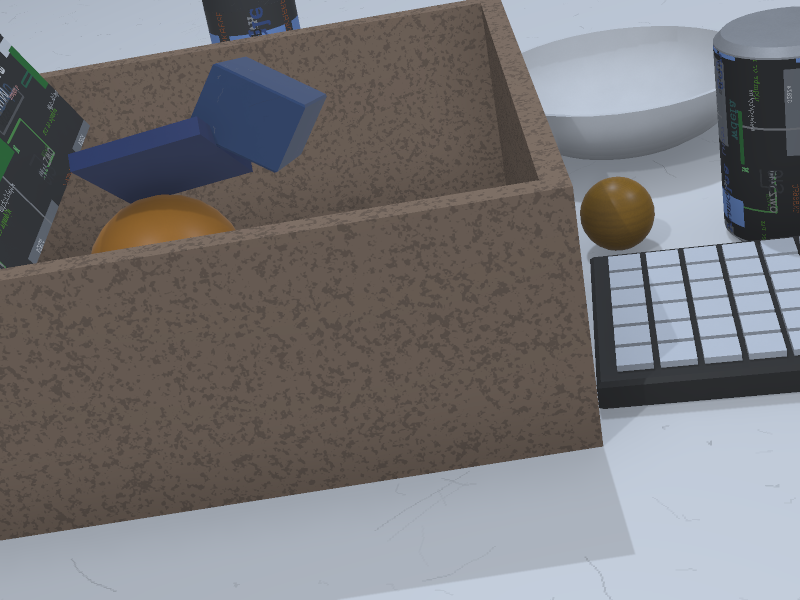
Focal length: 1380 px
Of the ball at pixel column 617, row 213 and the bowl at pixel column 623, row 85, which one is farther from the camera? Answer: The bowl
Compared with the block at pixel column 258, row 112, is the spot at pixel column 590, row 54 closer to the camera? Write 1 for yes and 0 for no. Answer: 0
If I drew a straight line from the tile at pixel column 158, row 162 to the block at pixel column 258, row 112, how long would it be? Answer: 5.6 cm
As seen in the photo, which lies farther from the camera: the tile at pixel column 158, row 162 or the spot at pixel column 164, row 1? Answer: The spot at pixel column 164, row 1
